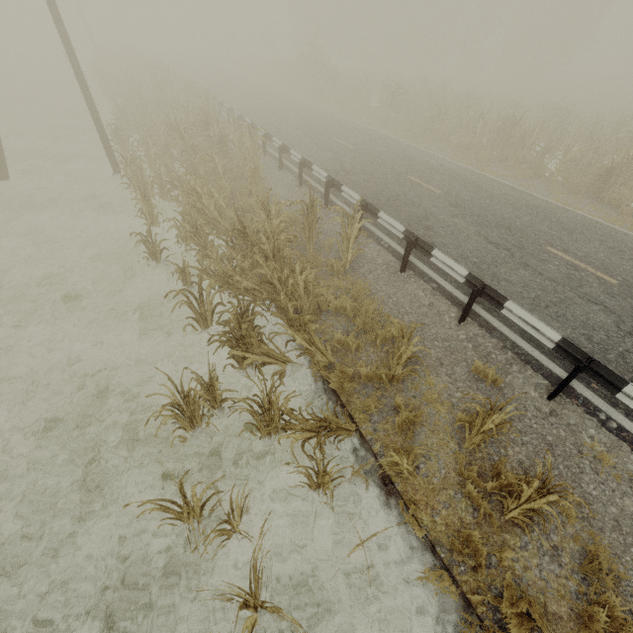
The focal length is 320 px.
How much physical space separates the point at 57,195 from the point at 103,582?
13407 mm

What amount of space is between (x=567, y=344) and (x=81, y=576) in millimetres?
7552

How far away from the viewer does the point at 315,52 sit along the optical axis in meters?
29.2

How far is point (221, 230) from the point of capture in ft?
29.8

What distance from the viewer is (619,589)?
3469mm

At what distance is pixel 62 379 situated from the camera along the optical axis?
20.1ft

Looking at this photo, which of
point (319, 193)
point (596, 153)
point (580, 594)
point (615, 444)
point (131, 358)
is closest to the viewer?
point (580, 594)

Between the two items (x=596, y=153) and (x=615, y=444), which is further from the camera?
(x=596, y=153)

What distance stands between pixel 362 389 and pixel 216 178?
8.88 metres

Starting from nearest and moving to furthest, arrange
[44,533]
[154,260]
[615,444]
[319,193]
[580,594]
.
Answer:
[580,594] < [44,533] < [615,444] < [154,260] < [319,193]

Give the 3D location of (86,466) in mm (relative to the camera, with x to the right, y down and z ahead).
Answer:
(-3599, 2345, 4953)

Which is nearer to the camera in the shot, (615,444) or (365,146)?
(615,444)

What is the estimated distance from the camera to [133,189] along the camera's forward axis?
11781mm

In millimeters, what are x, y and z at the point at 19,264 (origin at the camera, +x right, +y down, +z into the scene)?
(-8297, -1450, 8836)

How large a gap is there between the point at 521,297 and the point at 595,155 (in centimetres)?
1294

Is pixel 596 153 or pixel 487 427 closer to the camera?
pixel 487 427

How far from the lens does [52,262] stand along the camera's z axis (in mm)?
8969

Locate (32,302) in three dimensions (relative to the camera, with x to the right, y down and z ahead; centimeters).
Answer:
(-693, -35, 771)

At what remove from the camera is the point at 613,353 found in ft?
19.0

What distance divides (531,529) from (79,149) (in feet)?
71.9

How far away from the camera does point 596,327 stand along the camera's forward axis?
20.6 feet

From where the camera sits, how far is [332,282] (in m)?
7.46
